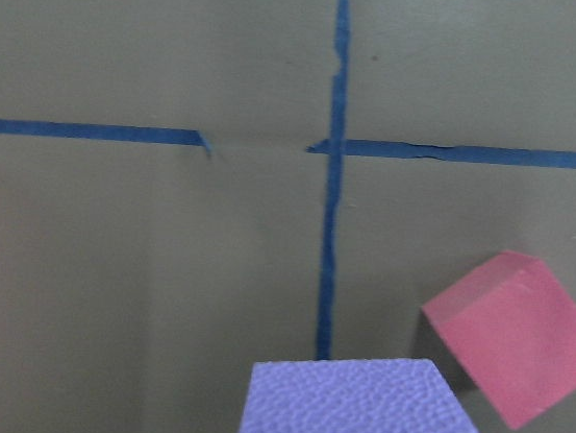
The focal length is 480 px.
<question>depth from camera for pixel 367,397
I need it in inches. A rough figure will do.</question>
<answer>About 5 in from the camera.</answer>
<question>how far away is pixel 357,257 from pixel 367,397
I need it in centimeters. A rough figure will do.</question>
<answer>Approximately 17 cm.</answer>
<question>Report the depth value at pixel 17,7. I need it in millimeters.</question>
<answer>Approximately 337 mm.</answer>
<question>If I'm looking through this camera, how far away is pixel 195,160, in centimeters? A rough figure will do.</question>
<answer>32 cm, roughly.</answer>
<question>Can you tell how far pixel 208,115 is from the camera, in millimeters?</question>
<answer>It's roughly 316 mm from the lens.</answer>
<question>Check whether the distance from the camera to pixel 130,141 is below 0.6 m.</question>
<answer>Yes.</answer>
